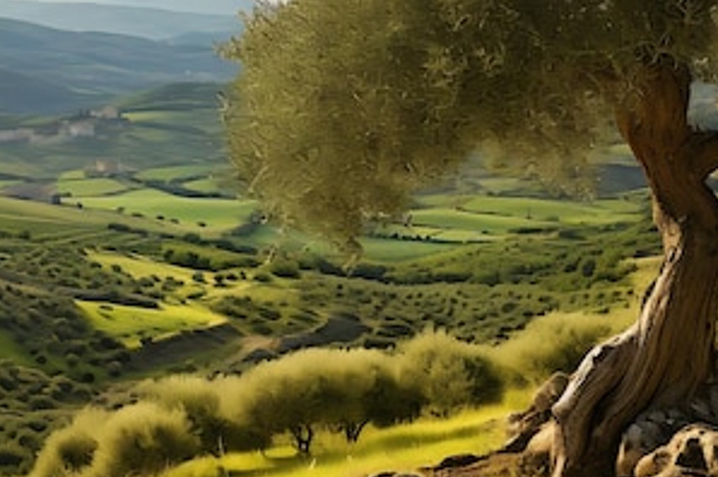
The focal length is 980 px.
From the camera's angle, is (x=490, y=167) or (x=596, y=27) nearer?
(x=596, y=27)

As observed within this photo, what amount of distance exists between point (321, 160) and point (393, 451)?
1634cm

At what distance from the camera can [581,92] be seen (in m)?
16.7

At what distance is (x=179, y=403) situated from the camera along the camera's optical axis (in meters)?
39.3

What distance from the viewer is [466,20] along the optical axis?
14.6 metres

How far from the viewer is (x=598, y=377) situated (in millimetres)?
18237

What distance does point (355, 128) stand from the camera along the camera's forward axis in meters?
16.6

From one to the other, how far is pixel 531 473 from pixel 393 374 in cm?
1974

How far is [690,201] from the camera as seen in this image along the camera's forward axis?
18116 mm

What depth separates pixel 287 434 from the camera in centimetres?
4059

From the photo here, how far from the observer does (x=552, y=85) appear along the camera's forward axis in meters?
15.7

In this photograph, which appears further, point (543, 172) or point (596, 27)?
point (543, 172)

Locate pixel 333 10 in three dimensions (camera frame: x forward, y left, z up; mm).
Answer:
(16539, 440, 3882)

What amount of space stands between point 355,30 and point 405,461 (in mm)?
14199

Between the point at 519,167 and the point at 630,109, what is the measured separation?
11.8 ft

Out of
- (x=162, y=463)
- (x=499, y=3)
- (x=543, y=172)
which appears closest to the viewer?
(x=499, y=3)

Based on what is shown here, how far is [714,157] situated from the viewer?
1800 cm

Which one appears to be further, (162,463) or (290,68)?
(162,463)

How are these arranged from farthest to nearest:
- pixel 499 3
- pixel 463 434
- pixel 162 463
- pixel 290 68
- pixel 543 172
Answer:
pixel 162 463, pixel 463 434, pixel 543 172, pixel 290 68, pixel 499 3

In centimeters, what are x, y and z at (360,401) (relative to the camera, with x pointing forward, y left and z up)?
(3727, 3, -606)

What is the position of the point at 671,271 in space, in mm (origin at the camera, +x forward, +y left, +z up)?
(18171, -5440, -544)

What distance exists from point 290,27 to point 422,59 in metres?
3.33

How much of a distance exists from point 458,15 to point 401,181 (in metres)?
4.16
